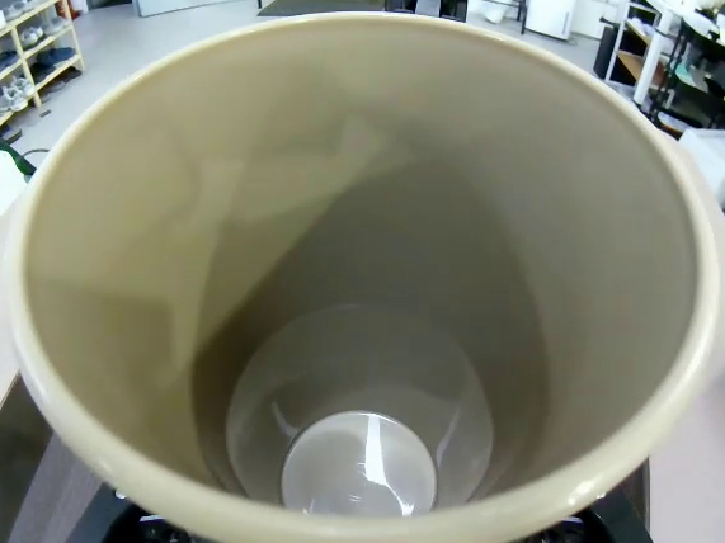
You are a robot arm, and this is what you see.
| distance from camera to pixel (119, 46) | 284.4cm. |
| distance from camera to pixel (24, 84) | 211.5cm. |
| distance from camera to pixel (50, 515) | 15.2cm. |
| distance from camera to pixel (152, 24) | 311.8cm. |
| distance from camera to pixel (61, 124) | 209.9cm. |
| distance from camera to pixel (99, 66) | 259.7cm. |
